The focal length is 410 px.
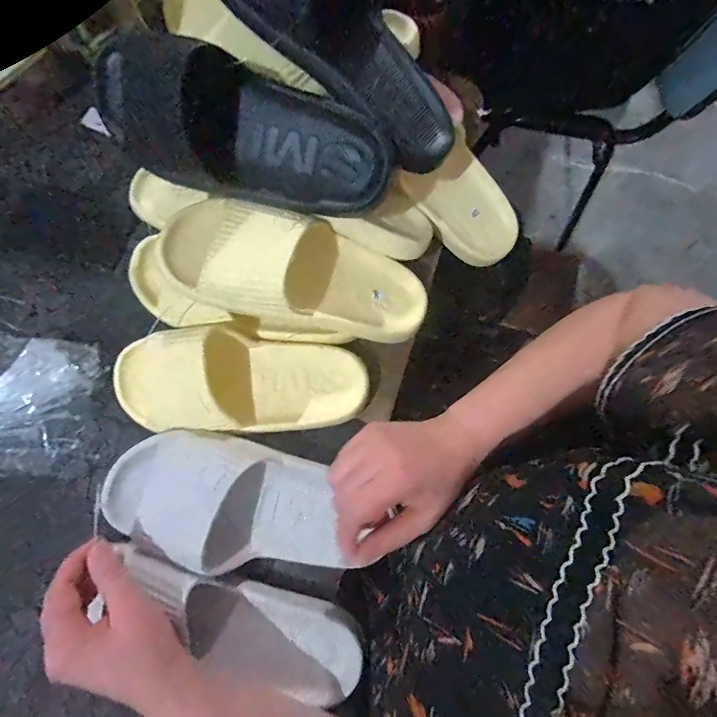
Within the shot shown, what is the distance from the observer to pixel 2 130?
48.5 centimetres

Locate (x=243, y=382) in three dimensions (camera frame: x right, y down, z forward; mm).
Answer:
(-113, 23, 408)

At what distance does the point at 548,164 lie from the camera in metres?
1.248

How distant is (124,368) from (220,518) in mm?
180

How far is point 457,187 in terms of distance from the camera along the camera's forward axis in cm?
46.9

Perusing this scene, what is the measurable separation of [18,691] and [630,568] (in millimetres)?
505

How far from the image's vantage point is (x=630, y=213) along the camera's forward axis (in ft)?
4.411

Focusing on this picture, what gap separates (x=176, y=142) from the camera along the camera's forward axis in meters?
0.343

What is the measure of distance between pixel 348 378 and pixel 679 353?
0.886 feet

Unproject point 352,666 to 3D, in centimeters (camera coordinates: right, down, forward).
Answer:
(-0.6, 27.2, 36.5)

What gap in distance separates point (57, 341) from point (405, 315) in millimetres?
361

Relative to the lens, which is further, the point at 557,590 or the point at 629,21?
the point at 629,21

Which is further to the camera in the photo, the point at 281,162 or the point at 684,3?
the point at 684,3

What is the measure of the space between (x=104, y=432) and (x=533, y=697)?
420 millimetres

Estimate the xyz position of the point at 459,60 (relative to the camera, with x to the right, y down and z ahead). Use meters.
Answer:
(0.150, -0.442, 0.614)

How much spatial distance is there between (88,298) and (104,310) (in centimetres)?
2.3

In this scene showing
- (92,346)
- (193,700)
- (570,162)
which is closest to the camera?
(193,700)

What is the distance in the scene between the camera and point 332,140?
1.148ft

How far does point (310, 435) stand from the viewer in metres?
0.417

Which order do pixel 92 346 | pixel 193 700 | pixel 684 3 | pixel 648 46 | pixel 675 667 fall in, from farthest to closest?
pixel 648 46 → pixel 684 3 → pixel 92 346 → pixel 193 700 → pixel 675 667

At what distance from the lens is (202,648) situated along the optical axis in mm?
335

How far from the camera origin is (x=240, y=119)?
350 mm

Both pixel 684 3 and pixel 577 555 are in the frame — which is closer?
pixel 577 555
